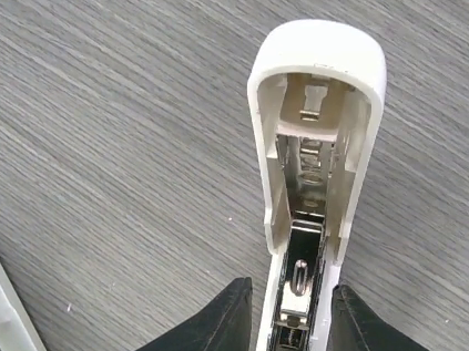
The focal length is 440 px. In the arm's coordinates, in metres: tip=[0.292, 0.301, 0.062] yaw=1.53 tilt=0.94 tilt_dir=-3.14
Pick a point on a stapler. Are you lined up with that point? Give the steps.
Stapler: at (316, 83)
Going straight down, the gripper lands at: (291, 291)
Offset right in the picture ~ 0.010 m
Offset up in the picture ~ 0.047 m
Picture right, in the arm's axes = (cos(yaw), sin(yaw)) = (cos(1.53), sin(1.53)) = (0.041, 0.999)
Picture up, in the arm's axes = (-sin(yaw), cos(yaw)) = (-0.999, 0.041)
Move = offset right * picture right + offset up * picture up = 0.010 * (0.041, 0.999) + 0.047 * (-0.999, 0.041) = (-0.047, 0.012) m
Target = tip + move = (0.292, 0.301) + (-0.047, 0.012) = (0.245, 0.313) m
Length of the move = sqrt((-0.047)**2 + 0.012**2) = 0.049 m
Lined up (within 0.02 m)? 0.049 >= 0.02, so no
